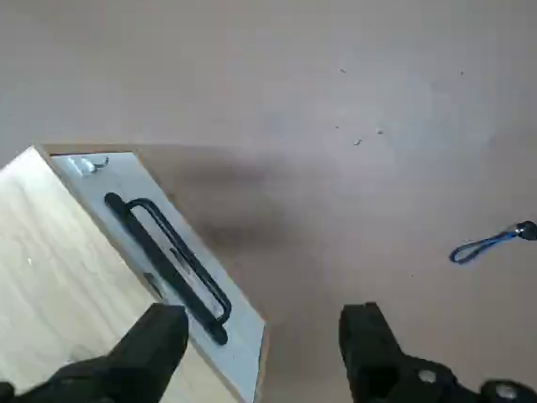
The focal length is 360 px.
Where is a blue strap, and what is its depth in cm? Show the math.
Pixel: (480, 246)
Endpoints: (450, 260), (514, 232)
Size in pixels = sqrt((514 - 450)^2 + (260 - 232)^2) = 70 px
Real size ≈ 10.4 cm
Depth = focal length * real size / size in pixels = 360 * 10.4 / 70 = 53.5 cm
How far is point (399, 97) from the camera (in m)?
0.514
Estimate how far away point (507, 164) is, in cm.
52.6
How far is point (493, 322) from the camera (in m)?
0.563
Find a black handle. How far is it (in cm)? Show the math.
Pixel: (214, 324)
Endpoints: (128, 201), (223, 323)
Size in pixels = sqrt((223 - 128)^2 + (323 - 201)^2) = 155 px
Real size ≈ 16.8 cm
Depth = focal length * real size / size in pixels = 360 * 16.8 / 155 = 39.0 cm
